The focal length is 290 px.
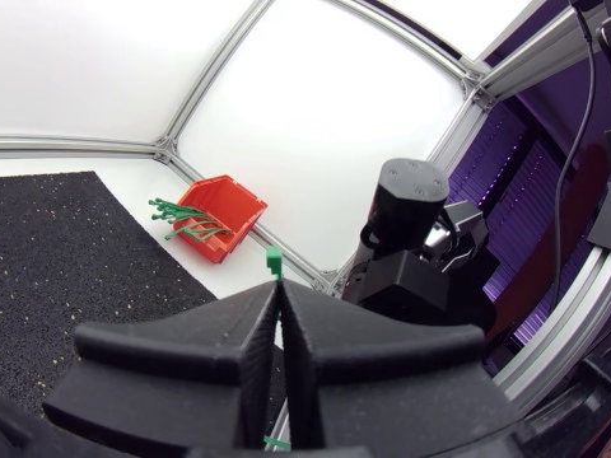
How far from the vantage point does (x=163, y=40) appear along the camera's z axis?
1.828 ft

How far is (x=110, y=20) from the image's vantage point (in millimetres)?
381

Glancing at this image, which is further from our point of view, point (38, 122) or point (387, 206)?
point (38, 122)

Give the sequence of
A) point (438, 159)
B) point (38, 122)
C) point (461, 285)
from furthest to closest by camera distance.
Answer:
point (461, 285) > point (438, 159) > point (38, 122)

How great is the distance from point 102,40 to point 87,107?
0.173 meters

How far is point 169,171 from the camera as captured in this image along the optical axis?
2.738ft

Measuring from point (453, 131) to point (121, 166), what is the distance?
91.0cm

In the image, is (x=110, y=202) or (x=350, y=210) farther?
(x=350, y=210)

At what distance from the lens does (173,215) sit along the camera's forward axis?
1.626 ft

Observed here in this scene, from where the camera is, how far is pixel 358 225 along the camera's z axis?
823mm

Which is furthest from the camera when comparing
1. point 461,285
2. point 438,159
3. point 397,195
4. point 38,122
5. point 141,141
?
point 461,285

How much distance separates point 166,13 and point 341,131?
22.70 inches

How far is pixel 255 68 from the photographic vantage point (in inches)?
30.78

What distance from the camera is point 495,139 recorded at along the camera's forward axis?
7.146 feet

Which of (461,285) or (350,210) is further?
(461,285)

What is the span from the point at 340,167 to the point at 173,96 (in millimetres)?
557

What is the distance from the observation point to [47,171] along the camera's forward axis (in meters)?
0.407

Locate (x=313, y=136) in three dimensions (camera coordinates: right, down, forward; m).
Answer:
(0.026, -0.263, 0.797)

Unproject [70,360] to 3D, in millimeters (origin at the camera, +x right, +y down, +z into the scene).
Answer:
(-248, 152, 212)

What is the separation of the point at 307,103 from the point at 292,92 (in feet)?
0.193

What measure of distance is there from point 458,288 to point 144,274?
54.99 inches

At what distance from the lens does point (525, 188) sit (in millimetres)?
2106

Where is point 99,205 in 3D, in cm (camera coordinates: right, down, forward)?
(-39.2, -3.9, 45.1)
